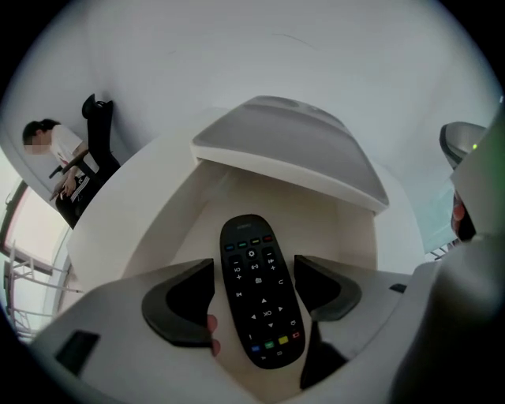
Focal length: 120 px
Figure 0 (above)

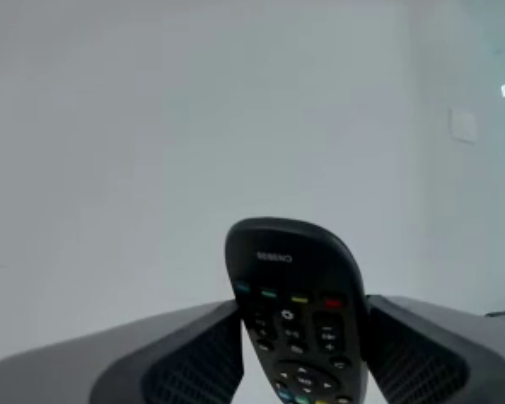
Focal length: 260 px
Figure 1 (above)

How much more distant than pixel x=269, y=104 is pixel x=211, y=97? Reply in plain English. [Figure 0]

From the viewpoint, pixel x=211, y=97 is farther than pixel x=269, y=104 by approximately 7.5 inches.

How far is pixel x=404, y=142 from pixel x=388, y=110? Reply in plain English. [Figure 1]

The distance separating pixel x=404, y=142 and pixel x=388, y=110 is roughly 3.3 inches.

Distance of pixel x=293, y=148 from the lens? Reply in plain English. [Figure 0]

The picture puts pixel x=293, y=148 at a depth of 3.5 inches.

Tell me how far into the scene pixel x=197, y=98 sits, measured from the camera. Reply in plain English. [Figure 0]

From where the picture was taken, pixel x=197, y=98 is about 14.6 inches away.

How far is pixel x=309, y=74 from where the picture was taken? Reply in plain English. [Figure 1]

The depth of pixel x=309, y=74 is 19.9 inches.

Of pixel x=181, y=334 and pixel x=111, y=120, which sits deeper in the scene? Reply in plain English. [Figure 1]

Of pixel x=181, y=334 and pixel x=111, y=120, the one sitting further away is pixel x=111, y=120.

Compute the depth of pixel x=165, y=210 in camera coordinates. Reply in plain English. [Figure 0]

Measured from the camera, pixel x=165, y=210 is 3.3 inches away.

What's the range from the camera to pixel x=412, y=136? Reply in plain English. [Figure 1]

Pixel x=412, y=136 sits 19.5 inches from the camera.

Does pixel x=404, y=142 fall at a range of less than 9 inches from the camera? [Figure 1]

No

